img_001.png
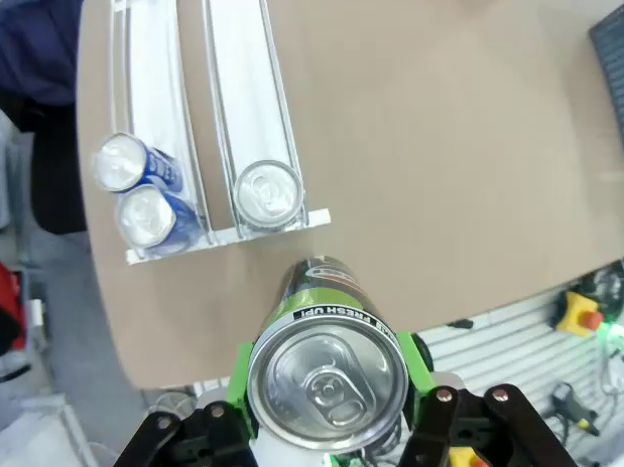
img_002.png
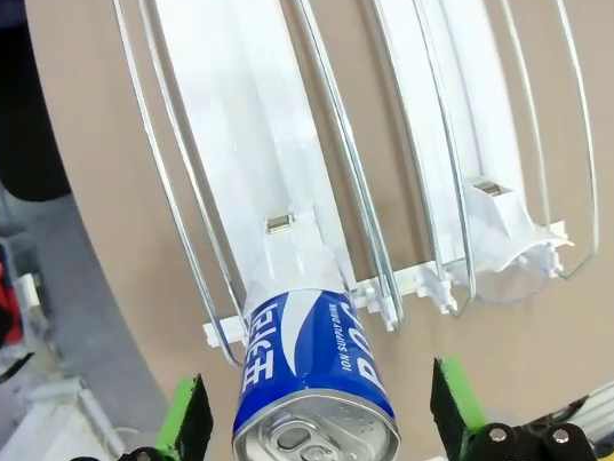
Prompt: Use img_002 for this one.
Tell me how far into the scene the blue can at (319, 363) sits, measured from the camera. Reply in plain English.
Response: The range from the camera to the blue can at (319, 363) is 12 cm.

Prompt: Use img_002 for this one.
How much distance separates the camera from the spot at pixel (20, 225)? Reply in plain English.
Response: The camera sees the spot at pixel (20, 225) at a depth of 114 cm.

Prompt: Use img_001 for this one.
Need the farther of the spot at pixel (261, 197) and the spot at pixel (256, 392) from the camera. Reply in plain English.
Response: Of the spot at pixel (261, 197) and the spot at pixel (256, 392), the one farther from the camera is the spot at pixel (261, 197).

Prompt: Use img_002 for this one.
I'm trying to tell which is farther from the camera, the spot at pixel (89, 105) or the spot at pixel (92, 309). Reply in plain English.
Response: Between the spot at pixel (92, 309) and the spot at pixel (89, 105), the one that lies farther from the camera is the spot at pixel (92, 309).

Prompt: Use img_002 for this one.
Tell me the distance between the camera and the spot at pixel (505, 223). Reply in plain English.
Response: The z-distance from the camera to the spot at pixel (505, 223) is 19 cm.

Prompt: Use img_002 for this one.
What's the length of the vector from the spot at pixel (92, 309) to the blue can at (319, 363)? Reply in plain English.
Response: Between the spot at pixel (92, 309) and the blue can at (319, 363), the distance is 132 cm.

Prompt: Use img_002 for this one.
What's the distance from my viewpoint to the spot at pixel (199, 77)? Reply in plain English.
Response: The estimated depth of the spot at pixel (199, 77) from the camera is 21 cm.

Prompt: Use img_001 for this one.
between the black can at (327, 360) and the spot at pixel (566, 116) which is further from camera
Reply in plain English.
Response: Comparing how far the black can at (327, 360) and the spot at pixel (566, 116) are from the camera, the farther is the spot at pixel (566, 116).

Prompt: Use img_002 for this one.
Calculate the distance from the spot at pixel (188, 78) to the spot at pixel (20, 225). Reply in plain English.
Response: The actual distance between the spot at pixel (188, 78) and the spot at pixel (20, 225) is close to 128 cm.

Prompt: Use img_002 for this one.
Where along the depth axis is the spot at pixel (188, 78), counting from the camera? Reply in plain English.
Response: Seen from the camera, the spot at pixel (188, 78) lies at a depth of 21 cm.

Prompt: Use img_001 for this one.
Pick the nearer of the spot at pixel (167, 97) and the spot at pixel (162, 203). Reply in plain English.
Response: Out of the spot at pixel (167, 97) and the spot at pixel (162, 203), closest to the camera is the spot at pixel (162, 203).

